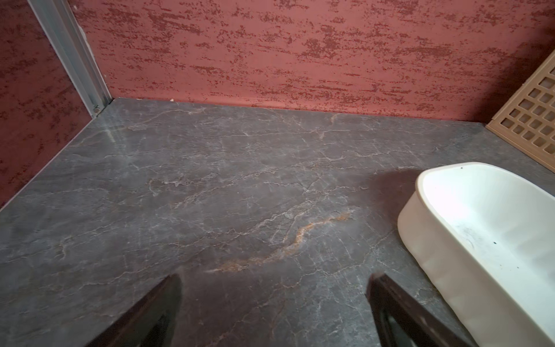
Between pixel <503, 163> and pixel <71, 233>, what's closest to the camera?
pixel <71, 233>
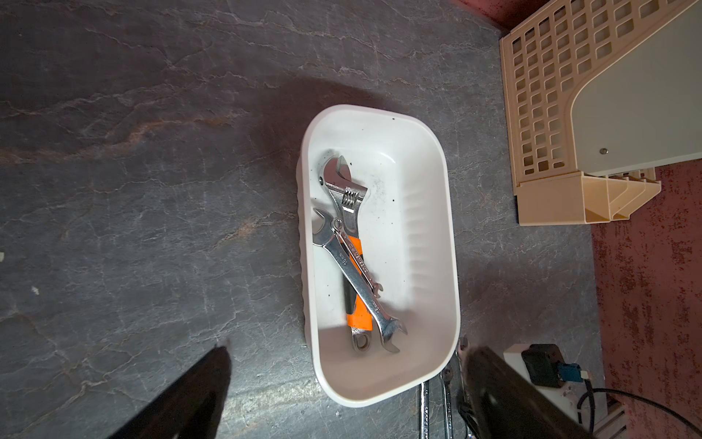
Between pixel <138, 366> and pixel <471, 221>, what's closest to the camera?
pixel <138, 366>
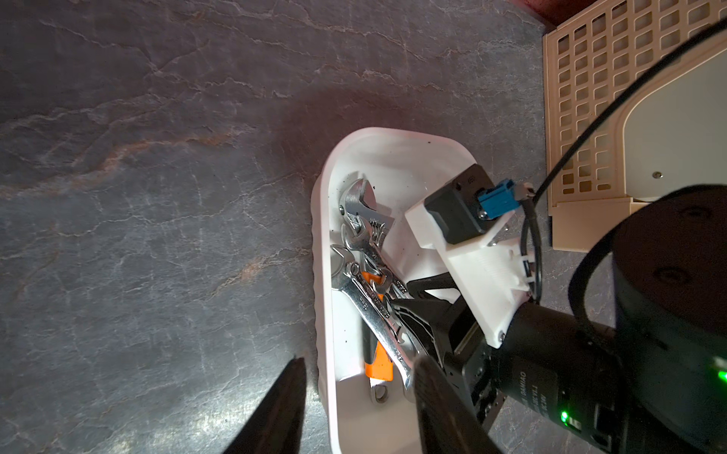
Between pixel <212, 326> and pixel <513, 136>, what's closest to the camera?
pixel <212, 326>
